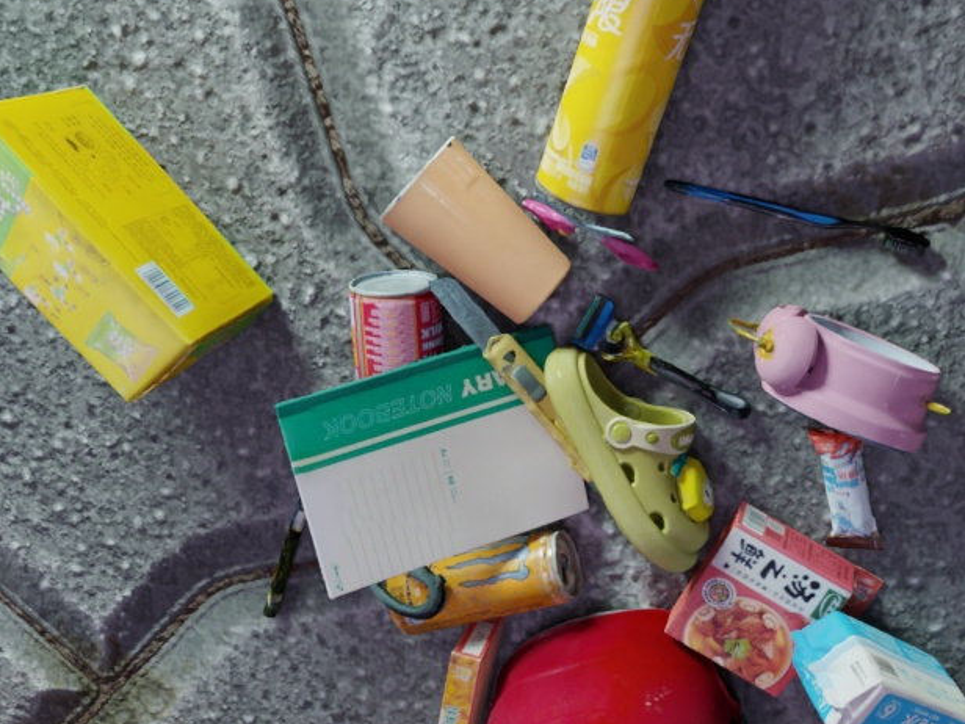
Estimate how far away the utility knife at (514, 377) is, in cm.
105.3
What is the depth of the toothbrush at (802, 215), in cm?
99.8
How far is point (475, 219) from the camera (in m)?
0.974
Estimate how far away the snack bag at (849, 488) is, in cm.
106.0
